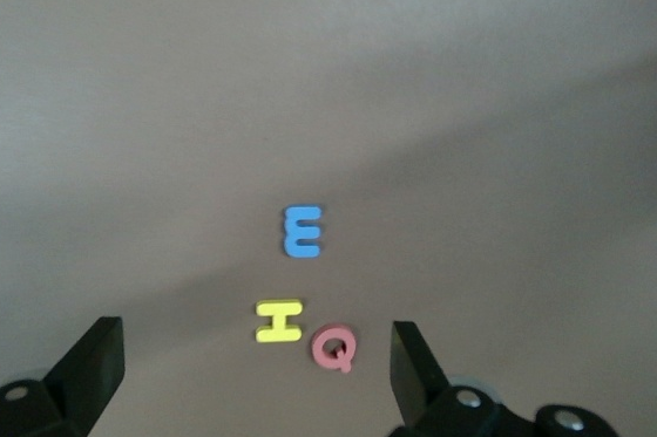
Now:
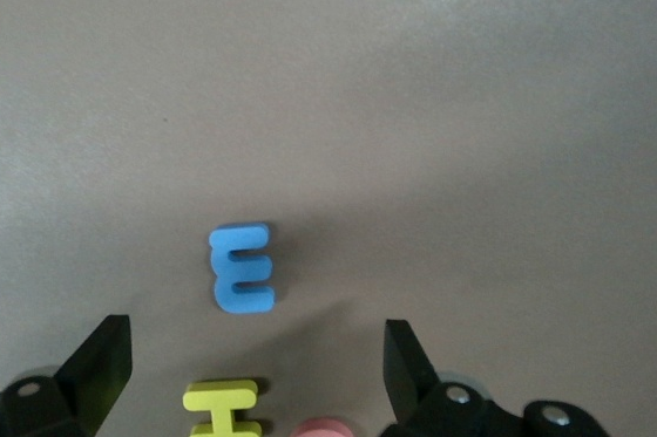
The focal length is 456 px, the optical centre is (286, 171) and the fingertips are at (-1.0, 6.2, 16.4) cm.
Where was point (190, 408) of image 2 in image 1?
[260, 314]
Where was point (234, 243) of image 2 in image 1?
[300, 215]
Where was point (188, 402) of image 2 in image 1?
[259, 310]
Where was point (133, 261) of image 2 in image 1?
[233, 225]
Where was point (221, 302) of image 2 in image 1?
[288, 251]
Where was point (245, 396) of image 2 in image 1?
[295, 307]
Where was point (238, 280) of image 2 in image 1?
[300, 238]
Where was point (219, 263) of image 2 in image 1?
[290, 226]
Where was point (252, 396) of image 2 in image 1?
[300, 307]
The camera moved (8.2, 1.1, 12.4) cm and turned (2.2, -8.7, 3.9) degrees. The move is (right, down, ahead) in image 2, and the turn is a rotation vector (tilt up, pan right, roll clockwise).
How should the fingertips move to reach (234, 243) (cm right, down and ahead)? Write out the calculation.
Same point in image 1: (300, 215)
Lens distortion: small
With the camera's turn undone = (300, 215) rotated by (-2.2, 8.7, -3.9) degrees = (374, 230)
Shift in x = 374 − 234 = 140 px
Pixels from centre = 374 − 286 = 88 px
Depth = (focal length × move right − pixels from centre × move ahead) ÷ shift = (456 × 8.2 − 88 × 12.4) ÷ 140 = (3739.2 − 1091.2) ÷ 140 = 2648 ÷ 140 = 18.9 cm
Right of the camera = (x − centre x) × depth ÷ focal length = (234 − 286) × 18.9 ÷ 456 = -2.2 cm
Down from the camera = (y − centre y) × depth ÷ focal length = (243 − 171) × 18.9 ÷ 456 = 3.0 cm
From the fingertips = (right, down, depth) − fingertips = (-2.2, 3.0, 18.9) − (-1.0, 6.2, 16.4) = (-1.2, -3.2, 2.5) cm
Is that point where the fingertips would close? no
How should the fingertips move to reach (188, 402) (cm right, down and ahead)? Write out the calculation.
Same point in image 1: (259, 310)
Lens distortion: small
With the camera's turn undone = (259, 310) rotated by (-2.2, 8.7, -3.9) degrees = (339, 329)
Shift in x = 339 − 188 = 151 px
Pixels from centre = 339 − 286 = 53 px
Depth = (focal length × move right − pixels from centre × move ahead) ÷ shift = (456 × 8.2 − 53 × 12.4) ÷ 151 = (3739.2 − 657.2) ÷ 151 = 3082 ÷ 151 = 20.4 cm
Right of the camera ≈ -4.4 cm
Down from the camera ≈ 10.5 cm
From the fingertips = (right, down, depth) − fingertips = (-4.4, 10.5, 20.4) − (-1.0, 6.2, 16.4) = (-3.4, 4.3, 4.0) cm
Is that point where the fingertips would close? no
